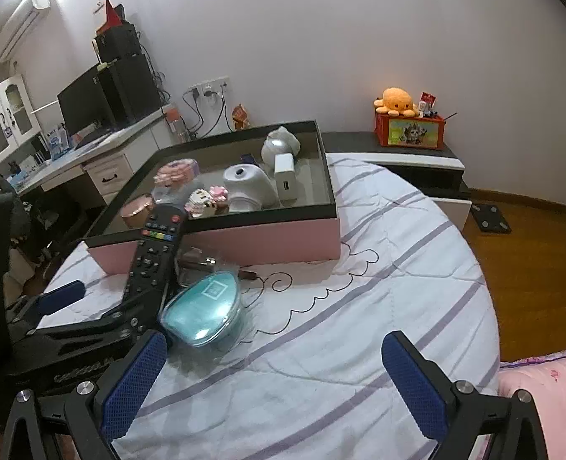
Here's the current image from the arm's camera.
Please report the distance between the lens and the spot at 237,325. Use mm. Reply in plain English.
In camera coordinates, the spot at 237,325 has a depth of 191 millimetres.

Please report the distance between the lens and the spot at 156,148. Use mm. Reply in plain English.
In camera coordinates, the spot at 156,148 has a depth of 1179 millimetres.

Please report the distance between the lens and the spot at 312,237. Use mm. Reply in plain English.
In camera coordinates, the spot at 312,237 has a depth of 216 millimetres.

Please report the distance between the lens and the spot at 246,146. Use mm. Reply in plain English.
In camera coordinates, the spot at 246,146 has a depth of 397 millimetres.

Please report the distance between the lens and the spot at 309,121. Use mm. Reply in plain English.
In camera coordinates, the spot at 309,121 has a depth of 370 millimetres.

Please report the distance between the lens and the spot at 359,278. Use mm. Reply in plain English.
In camera coordinates, the spot at 359,278 has a depth of 208 millimetres.

